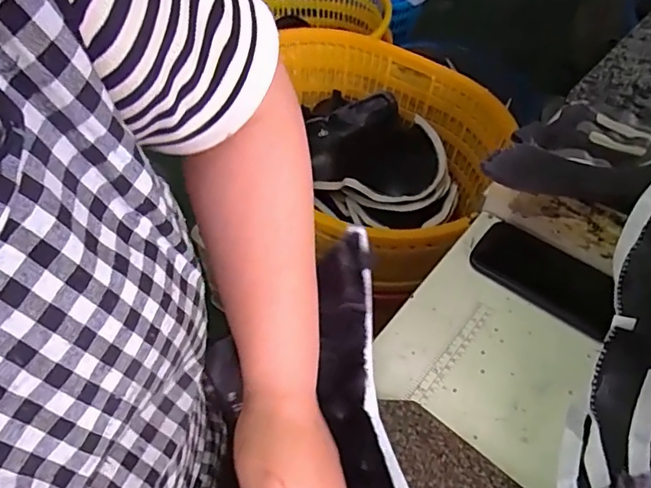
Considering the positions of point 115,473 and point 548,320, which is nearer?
point 115,473

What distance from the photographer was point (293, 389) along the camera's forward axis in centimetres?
33.8

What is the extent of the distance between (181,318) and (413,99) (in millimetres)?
963

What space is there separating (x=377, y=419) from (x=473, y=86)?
29.58 inches

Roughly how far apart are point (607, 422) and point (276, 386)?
0.282 meters

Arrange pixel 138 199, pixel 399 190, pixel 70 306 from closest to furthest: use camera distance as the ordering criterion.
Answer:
pixel 70 306
pixel 138 199
pixel 399 190

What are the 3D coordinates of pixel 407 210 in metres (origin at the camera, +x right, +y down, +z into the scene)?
(0.158, -0.064, 1.004)

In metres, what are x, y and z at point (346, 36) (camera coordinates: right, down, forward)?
(0.045, -0.443, 1.115)

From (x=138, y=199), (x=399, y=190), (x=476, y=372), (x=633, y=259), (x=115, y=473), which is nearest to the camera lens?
(x=138, y=199)

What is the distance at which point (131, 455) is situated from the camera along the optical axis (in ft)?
0.878

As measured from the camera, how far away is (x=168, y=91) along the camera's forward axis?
0.817ft

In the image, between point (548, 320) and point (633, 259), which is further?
point (548, 320)

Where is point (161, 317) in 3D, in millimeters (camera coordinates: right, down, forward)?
(-70, 31, 229)

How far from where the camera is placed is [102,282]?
7.77 inches

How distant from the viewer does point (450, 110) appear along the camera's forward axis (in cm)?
105.7

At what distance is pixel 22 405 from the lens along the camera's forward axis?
7.37 inches

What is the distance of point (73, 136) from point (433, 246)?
0.649 meters

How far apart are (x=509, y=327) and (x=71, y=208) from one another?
468 millimetres

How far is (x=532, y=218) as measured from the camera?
0.607m

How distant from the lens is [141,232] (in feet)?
0.734

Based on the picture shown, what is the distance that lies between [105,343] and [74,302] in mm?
23

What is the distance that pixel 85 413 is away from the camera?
20.3cm

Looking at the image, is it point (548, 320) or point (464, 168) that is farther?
point (464, 168)
